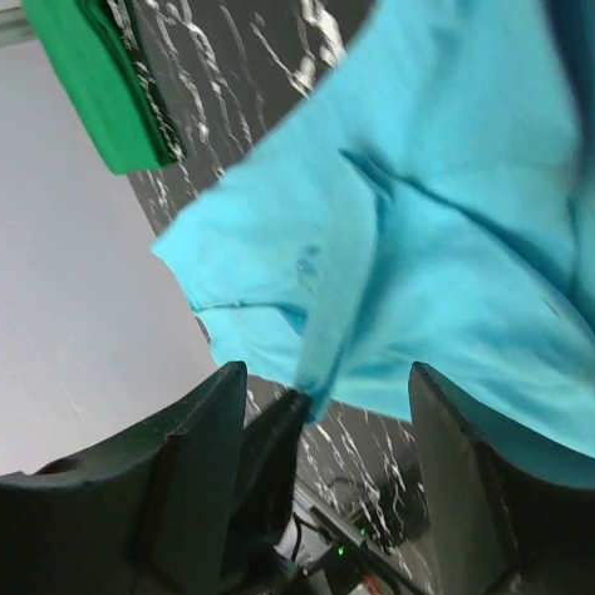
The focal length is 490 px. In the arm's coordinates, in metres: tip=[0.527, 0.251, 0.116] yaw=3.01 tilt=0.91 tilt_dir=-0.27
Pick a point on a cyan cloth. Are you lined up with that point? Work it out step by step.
Cyan cloth: pixel (423, 216)
Where the gripper would land if it went straight down: (516, 252)
Offset right in the image ≈ -0.048 m
Offset up in the image ≈ -0.007 m (measured in the arm's xy plane; from this camera angle, the point appears above the landing spot)
Image right, in the arm's axes = (cos(yaw), sin(yaw)) = (cos(3.01), sin(3.01)) = (-0.991, 0.131)
Image up, in the arm's axes = (-sin(yaw), cos(yaw)) = (-0.131, -0.991)
Move = offset right × image right + offset up × image up = -0.048 × (-0.991, 0.131) + (-0.007) × (-0.131, -0.991) = (0.048, 0.001) m
Goal = tip + move = (0.527, 0.251) + (0.048, 0.001) = (0.575, 0.252) m
Length of the move = √(0.048² + 0.001²) = 0.048 m
Lined up (within 0.02 m)? 0.048 ≥ 0.02, so no
